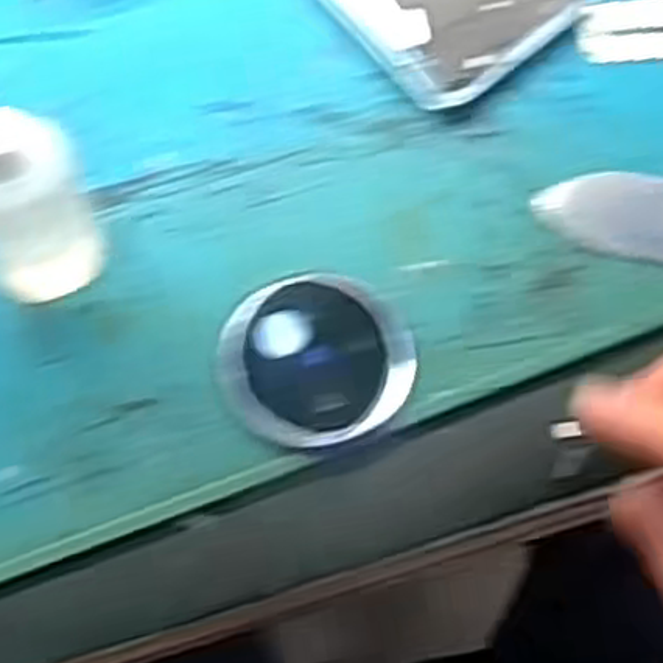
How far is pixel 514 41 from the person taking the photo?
1.256ft

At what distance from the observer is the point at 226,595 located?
33.0 cm

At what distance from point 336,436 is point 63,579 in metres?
0.094

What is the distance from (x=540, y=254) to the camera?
0.364m

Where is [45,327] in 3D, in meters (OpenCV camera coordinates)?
(-0.092, -0.001, 0.349)

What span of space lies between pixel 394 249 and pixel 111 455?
0.113m

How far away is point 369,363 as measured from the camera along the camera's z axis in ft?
1.142

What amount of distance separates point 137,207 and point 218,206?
0.027 m

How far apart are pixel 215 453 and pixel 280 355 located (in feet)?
0.122

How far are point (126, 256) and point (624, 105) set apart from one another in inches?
7.13

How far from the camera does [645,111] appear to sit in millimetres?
387

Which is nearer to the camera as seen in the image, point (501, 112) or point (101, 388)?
point (101, 388)

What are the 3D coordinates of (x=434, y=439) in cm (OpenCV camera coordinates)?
(3.3, 3.4, 34.5)

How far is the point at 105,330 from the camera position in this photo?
350 millimetres

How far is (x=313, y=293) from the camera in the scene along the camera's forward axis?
35.4cm

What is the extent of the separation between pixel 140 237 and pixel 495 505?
0.143 metres

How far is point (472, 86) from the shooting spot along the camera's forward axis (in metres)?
0.375

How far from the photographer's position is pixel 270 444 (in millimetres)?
340

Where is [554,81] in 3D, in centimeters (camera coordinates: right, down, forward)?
(7.8, -8.7, 38.7)
